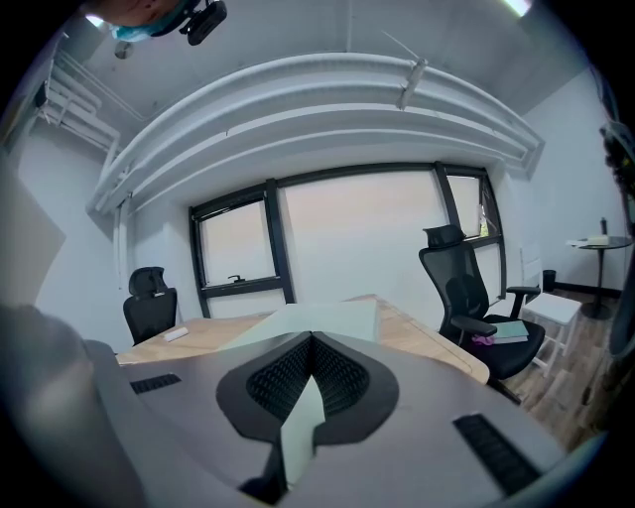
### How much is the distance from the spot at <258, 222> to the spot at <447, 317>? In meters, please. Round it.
1.52 m

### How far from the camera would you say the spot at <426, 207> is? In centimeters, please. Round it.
Around 116 cm.

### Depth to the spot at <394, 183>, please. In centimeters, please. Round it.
Depth: 118 cm.

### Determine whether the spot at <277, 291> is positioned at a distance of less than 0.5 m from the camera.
no

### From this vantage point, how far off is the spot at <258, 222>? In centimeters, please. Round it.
Approximately 121 cm.

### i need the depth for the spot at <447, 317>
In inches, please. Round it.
27 in, roughly.

